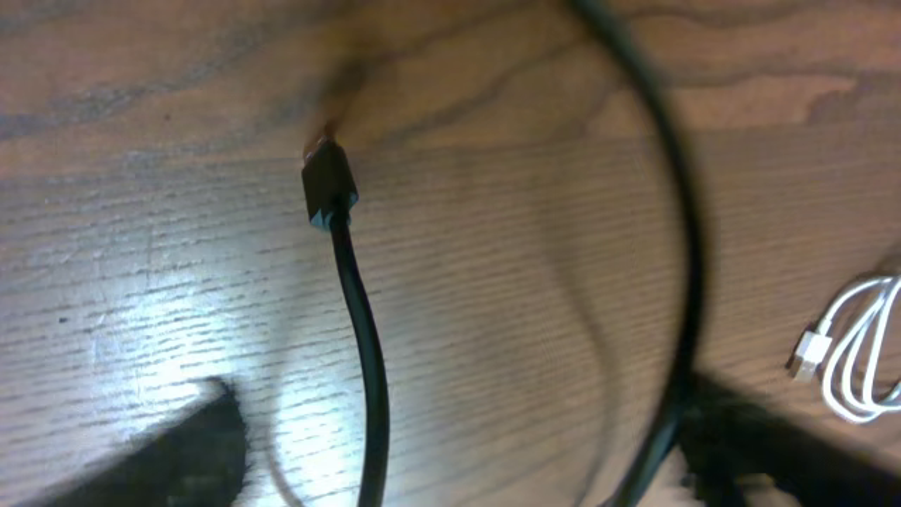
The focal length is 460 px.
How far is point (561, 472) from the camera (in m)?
0.226
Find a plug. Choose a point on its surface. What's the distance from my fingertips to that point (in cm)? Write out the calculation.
Where the fingertips would meet: pixel (445, 419), depth: about 9.5 cm
Plug: pixel (811, 349), depth: about 23.3 cm
Forward = object depth - fingertip depth = 23.3 - 9.5 = 13.8 cm
Right of the fingertips: about 18.9 cm
Down from the fingertips: about 1.6 cm
Distance = sqrt(forward^2 + right^2 + down^2) = sqrt(13.8^2 + 18.9^2 + 1.6^2) = 23.5 cm
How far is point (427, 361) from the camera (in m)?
0.188
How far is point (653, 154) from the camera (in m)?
0.181
